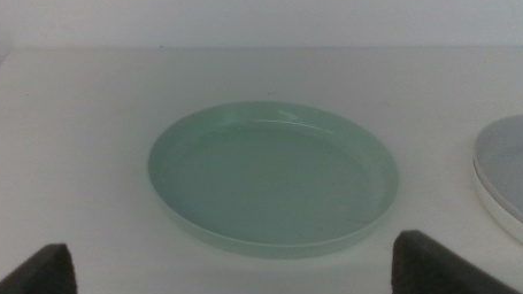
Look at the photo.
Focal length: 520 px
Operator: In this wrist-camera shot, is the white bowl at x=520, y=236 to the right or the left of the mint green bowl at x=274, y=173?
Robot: Right
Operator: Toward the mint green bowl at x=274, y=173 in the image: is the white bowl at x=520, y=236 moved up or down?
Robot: Up
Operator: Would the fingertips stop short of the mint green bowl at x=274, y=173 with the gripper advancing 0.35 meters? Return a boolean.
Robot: False
